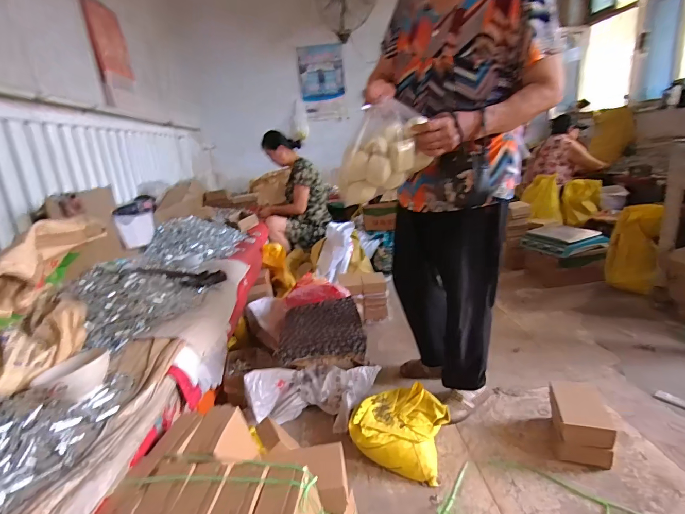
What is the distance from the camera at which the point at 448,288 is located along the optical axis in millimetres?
1123

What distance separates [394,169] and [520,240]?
1805mm

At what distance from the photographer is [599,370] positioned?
1.234m

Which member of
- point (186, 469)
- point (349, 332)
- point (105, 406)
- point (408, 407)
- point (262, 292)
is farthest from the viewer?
point (262, 292)

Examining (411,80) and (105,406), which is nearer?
(105,406)

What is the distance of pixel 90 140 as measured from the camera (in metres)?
1.882

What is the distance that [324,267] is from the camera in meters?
2.292

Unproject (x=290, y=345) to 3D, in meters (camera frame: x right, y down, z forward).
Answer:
(-0.180, 0.306, 1.265)

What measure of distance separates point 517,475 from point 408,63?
1139 mm

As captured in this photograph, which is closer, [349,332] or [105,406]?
[105,406]

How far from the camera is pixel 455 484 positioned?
978mm

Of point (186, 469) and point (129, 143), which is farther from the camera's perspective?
point (129, 143)

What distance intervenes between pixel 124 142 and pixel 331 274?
4.869 ft

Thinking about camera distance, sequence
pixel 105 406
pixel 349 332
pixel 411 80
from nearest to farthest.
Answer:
pixel 105 406
pixel 411 80
pixel 349 332

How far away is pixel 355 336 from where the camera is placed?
125.9cm

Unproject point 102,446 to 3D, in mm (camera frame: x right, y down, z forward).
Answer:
(-439, 346, 670)

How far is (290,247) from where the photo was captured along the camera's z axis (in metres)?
2.593

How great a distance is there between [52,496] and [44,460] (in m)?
0.139

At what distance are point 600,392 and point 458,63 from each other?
1.139 meters

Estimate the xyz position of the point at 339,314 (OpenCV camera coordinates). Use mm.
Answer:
(-13, 222, 1418)

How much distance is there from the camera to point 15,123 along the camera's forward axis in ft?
4.507

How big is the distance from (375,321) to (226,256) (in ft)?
2.799

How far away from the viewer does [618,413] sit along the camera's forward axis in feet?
3.854
